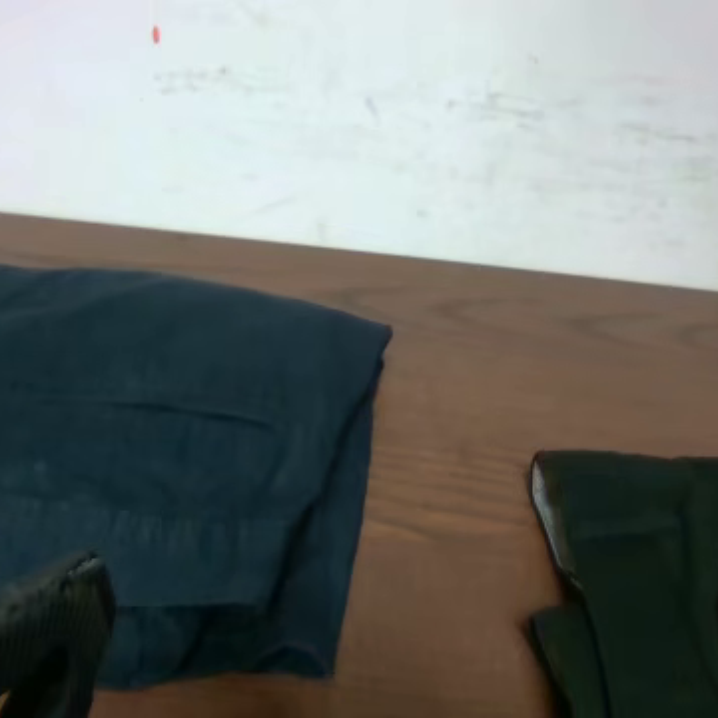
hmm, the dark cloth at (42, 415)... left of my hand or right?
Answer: left
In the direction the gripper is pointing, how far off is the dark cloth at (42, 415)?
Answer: 18.2 cm
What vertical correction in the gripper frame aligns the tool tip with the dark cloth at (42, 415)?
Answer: 8.0 cm down
